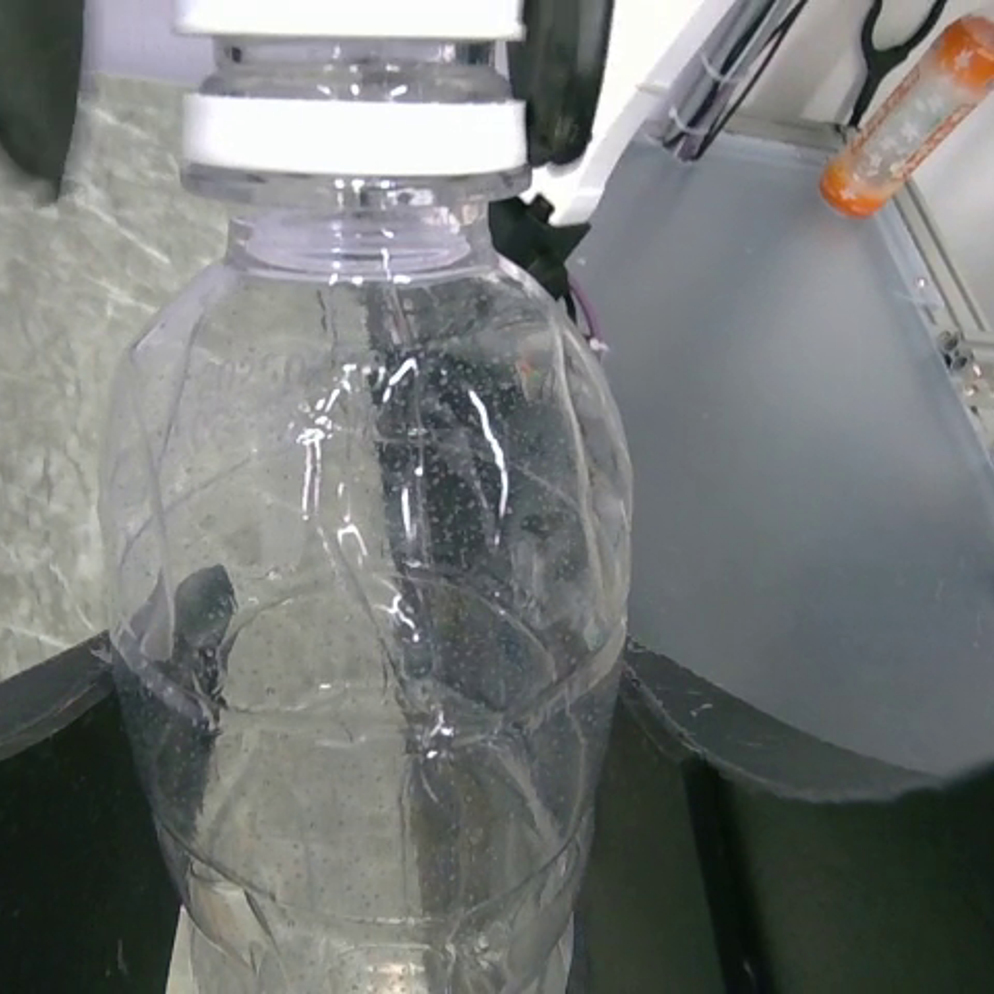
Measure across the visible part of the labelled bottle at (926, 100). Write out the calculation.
Actual size: about 5.7 cm
Edge pixels: (906, 81), (954, 127)
Size in the image = sqrt((954 - 906)^2 + (127 - 81)^2) = 66 px
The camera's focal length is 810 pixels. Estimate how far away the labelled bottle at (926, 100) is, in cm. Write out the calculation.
Depth = focal length * actual size / size in the image = 810 * 5.7 / 66 = 70.0 cm
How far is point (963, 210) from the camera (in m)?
0.99
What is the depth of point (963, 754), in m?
0.54
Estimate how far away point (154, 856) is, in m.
0.11
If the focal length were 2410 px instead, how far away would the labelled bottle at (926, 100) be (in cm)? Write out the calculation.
Depth = focal length * actual size / size in the image = 2410 * 5.7 / 66 = 208.1 cm
